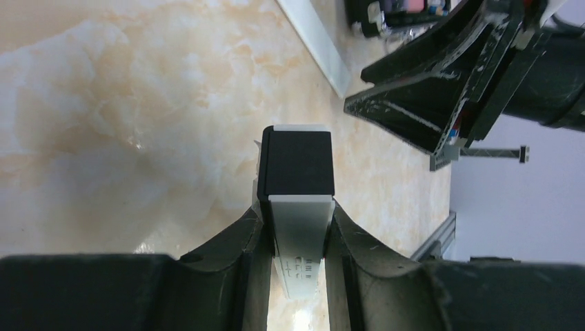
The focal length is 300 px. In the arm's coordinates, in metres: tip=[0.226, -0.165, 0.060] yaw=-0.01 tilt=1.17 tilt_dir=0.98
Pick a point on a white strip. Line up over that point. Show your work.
White strip: at (303, 23)
Going straight down, the gripper lands at: (232, 198)
Error right in the image: about 0.062 m
Error up in the image: about 0.127 m
Image right, in the arm's axes = (cos(yaw), sin(yaw)) = (cos(-0.01), sin(-0.01)) = (1.000, -0.010)
Image up, in the arm's axes = (-sin(yaw), cos(yaw)) = (0.010, 1.000)
Move = error right * image right + error up * image up = 0.062 * (1.000, -0.010) + 0.127 * (0.010, 1.000) = (0.063, 0.126) m
Goal = tip + move = (0.226, -0.165) + (0.063, 0.126) = (0.289, -0.039) m
Length of the move = sqrt(0.063^2 + 0.126^2) = 0.141 m
Lined up before the move (within 0.02 m)? 0.141 >= 0.02, so no
